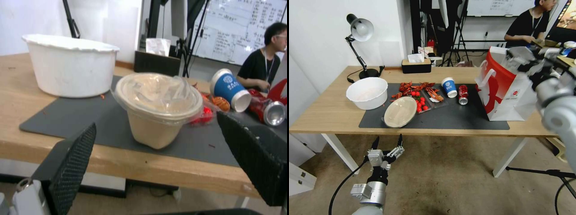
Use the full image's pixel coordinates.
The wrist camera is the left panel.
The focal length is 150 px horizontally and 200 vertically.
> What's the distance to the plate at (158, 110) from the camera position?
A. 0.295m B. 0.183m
B.
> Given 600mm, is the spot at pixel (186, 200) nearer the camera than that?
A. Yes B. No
B.
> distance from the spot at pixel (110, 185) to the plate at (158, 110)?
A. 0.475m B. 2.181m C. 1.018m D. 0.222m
C.
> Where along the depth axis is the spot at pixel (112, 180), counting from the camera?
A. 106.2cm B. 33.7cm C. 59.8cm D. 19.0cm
A.
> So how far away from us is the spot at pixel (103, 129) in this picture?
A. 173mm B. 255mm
B.
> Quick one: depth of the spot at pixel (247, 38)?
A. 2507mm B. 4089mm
A.
